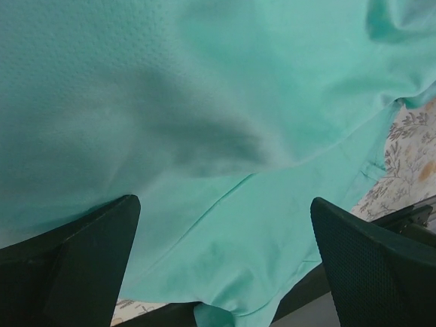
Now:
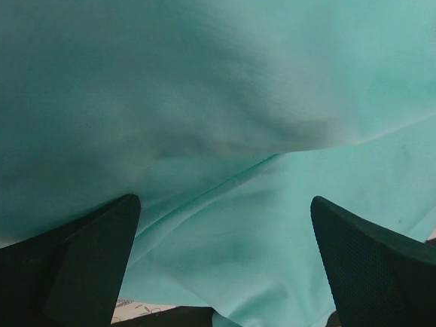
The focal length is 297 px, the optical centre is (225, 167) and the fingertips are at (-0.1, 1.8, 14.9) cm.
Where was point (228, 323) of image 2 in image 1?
[208, 314]
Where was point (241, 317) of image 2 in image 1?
[221, 301]
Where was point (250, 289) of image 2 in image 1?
[226, 278]
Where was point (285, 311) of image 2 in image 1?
[252, 290]
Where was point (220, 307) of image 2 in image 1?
[205, 297]
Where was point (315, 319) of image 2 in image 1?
[273, 294]
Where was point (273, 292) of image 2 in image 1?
[243, 277]
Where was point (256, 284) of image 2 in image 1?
[229, 274]
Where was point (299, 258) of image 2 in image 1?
[256, 251]
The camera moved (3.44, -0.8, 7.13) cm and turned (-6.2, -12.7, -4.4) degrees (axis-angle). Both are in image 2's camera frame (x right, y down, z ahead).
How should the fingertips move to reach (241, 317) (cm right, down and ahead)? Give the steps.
In image 1: (221, 301)
Lens distortion: small
Without the rotation = (221, 301) rotated by (6.2, 12.7, 4.4) degrees = (278, 268)
Disparity in y = 268 - 317 = -49 px
Pixels from centre = 268 - 167 = 101 px
Depth = (focal length × move down - pixels from centre × move ahead) / disparity = (297 × (-0.8) - 101 × 7.13) / (-49) = (-237.6 - 720.13) / (-49) = -957.73 / (-49) = 19.5 cm
Right of the camera = (x - centre x) × depth / focal length = (241 - 225) × 19.5 / 297 = 1.1 cm
Down from the camera = (y - centre y) × depth / focal length = (317 - 167) × 19.5 / 297 = 9.8 cm
From the fingertips = (right, down, depth) - fingertips = (1.1, 9.8, 19.5) - (-0.1, 1.8, 14.9) = (1.2, 8.0, 4.6) cm
Between the fingers? no
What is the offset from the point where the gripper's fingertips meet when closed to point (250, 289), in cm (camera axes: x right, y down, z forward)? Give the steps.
In image 1: (226, 278)
Lens distortion: small
Without the rotation = (226, 278) rotated by (6.2, 12.7, 4.4) degrees = (284, 247)
Disparity in y = 247 - 289 = -42 px
Pixels from centre = 247 - 167 = 80 px
Depth = (focal length × move down - pixels from centre × move ahead) / disparity = (297 × (-0.8) - 80 × 7.13) / (-42) = (-237.6 - 570.4) / (-42) = -808 / (-42) = 19.2 cm
Right of the camera = (x - centre x) × depth / focal length = (250 - 225) × 19.2 / 297 = 1.6 cm
Down from the camera = (y - centre y) × depth / focal length = (289 - 167) × 19.2 / 297 = 7.9 cm
From the fingertips = (right, down, depth) - fingertips = (1.6, 7.9, 19.2) - (-0.1, 1.8, 14.9) = (1.7, 6.1, 4.3) cm
Between the fingers? no
